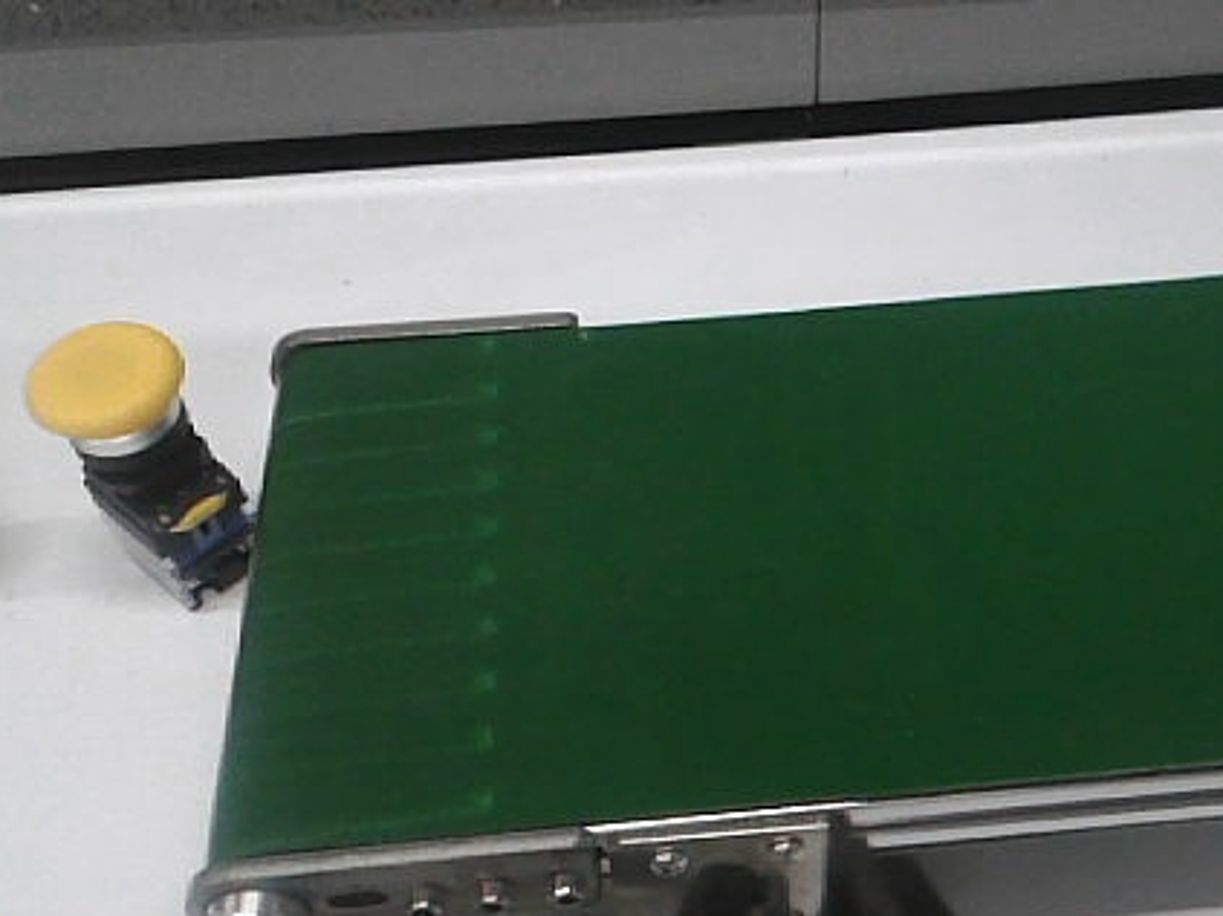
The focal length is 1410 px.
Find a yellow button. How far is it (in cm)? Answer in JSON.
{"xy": [108, 382], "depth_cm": 35.8}
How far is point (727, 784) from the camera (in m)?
0.299
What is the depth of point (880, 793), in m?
0.298
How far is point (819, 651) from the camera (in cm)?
31.9
